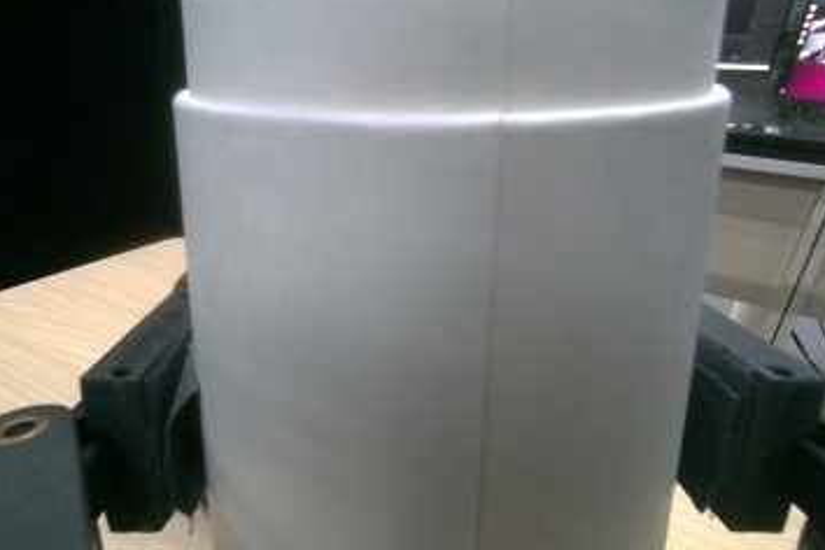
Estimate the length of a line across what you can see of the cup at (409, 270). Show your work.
True size ≈ 6.1 cm
Opposite edges: (189, 270), (707, 270)
Size in pixels = 707 − 189 = 518 px
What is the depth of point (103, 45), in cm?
125.1
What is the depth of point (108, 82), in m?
1.276
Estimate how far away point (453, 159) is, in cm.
4.3
